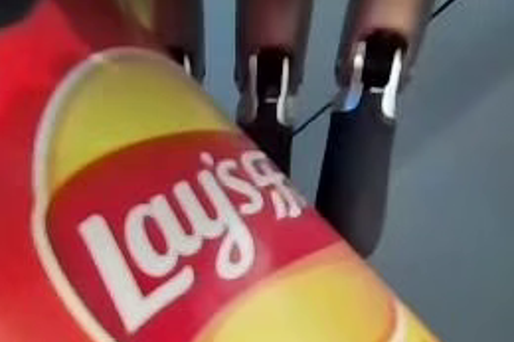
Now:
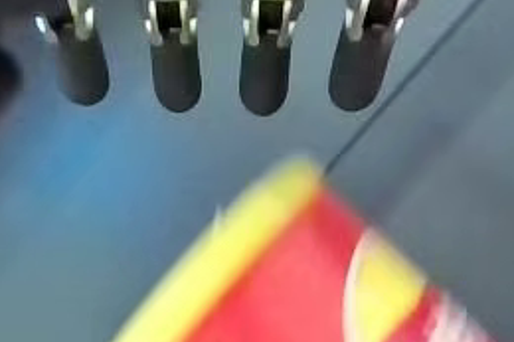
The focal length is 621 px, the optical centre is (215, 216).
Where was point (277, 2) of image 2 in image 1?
on the gripper
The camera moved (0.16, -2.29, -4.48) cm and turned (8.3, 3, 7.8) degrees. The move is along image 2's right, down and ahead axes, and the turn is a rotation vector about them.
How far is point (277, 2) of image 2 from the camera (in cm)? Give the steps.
In image 1: it moves with the camera, so can't triangulate
Depth ≈ 13.6 cm
